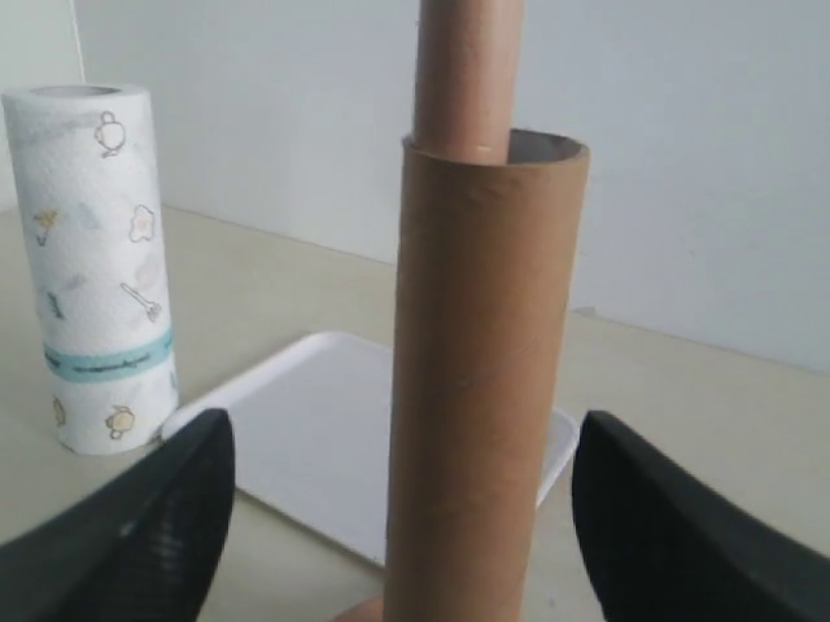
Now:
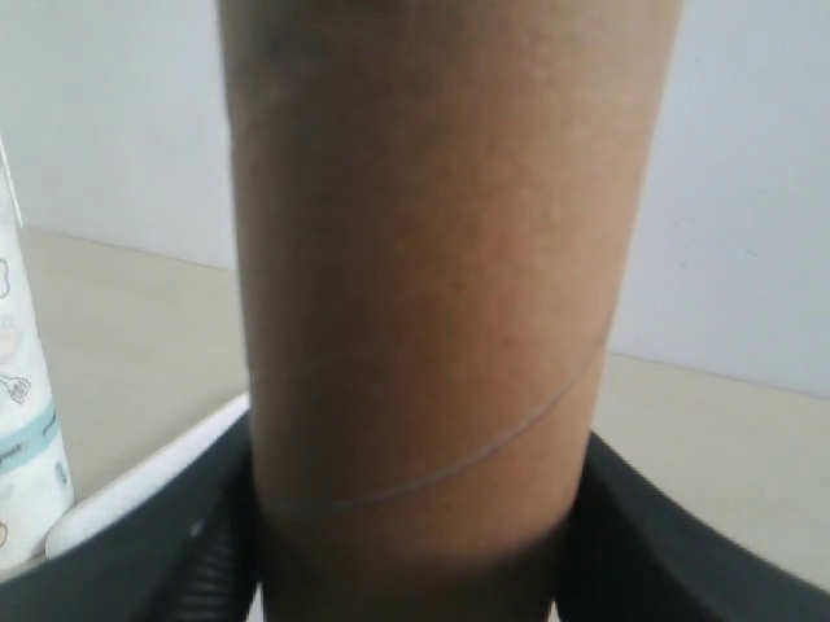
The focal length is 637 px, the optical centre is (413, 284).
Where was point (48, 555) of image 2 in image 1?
[163, 438]
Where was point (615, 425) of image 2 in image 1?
[614, 385]
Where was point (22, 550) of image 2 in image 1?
[144, 434]
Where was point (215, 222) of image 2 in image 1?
[280, 192]
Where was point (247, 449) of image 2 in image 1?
on the gripper
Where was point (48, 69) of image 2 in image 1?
[141, 46]
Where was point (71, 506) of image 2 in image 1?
[178, 407]
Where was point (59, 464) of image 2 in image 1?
[171, 373]
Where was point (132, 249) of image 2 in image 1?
[202, 211]
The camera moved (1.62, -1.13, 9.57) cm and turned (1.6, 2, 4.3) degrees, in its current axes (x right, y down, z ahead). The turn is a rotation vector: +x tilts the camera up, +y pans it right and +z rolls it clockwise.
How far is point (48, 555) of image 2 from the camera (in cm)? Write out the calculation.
In image 1: (163, 438)
Lens distortion: small
With the camera's turn undone = (163, 438) rotated by (-1.6, -2, -4.3) degrees = (148, 479)
Shift in x = 148 - 48 = 100 px
Pixels from centre = 148 - 413 = -265 px
Depth = (focal length * move right - pixels from centre * move ahead) / shift = (637 * 1.62 - (-265) * 9.57) / 100 = (1031.94 - (-2536.05)) / 100 = 3567.99 / 100 = 35.7 cm
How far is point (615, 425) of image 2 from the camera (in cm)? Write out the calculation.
In image 1: (614, 385)
Lens distortion: small
With the camera's turn undone = (614, 385) rotated by (-1.6, -2, -4.3) degrees = (598, 388)
Shift in y = 388 - 425 = -37 px
Pixels from centre = 388 - 284 = 104 px
Depth = (focal length * move down - pixels from centre * move ahead) / shift = (637 * (-1.13) - 104 * 9.57) / (-37) = (-719.81 - 995.28) / (-37) = -1715.09 / (-37) = 46.4 cm
